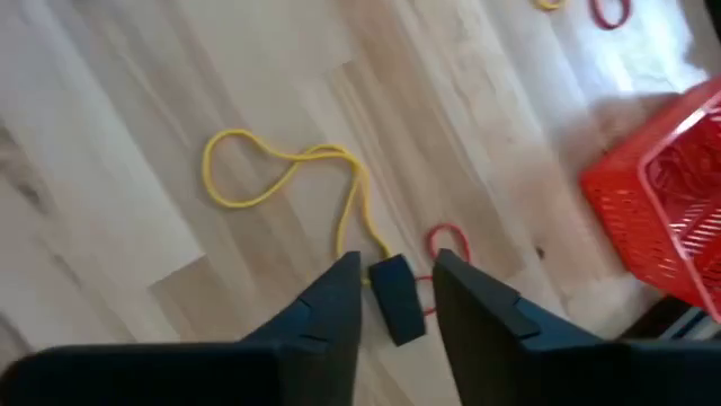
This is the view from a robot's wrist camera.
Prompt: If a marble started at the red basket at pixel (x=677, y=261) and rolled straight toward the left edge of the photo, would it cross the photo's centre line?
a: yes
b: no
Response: a

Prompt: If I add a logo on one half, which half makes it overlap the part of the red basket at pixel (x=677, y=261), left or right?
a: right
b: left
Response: a

